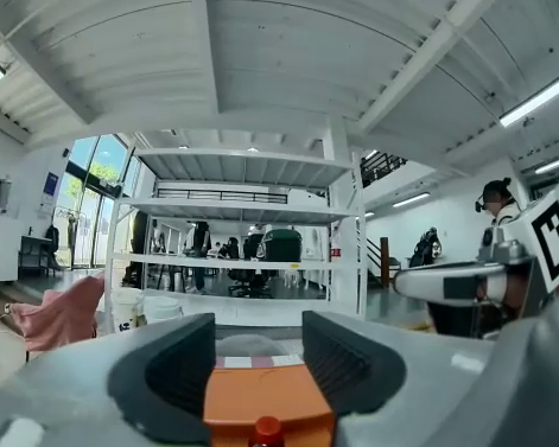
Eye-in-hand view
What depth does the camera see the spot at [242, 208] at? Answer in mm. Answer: 1225 mm
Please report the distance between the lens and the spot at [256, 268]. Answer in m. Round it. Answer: 1.19 m
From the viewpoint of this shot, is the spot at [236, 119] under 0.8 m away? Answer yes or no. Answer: no
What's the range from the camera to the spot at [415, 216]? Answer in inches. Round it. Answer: 170 in
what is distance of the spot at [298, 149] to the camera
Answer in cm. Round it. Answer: 694 cm
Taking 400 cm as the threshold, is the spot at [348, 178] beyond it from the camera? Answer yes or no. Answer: no
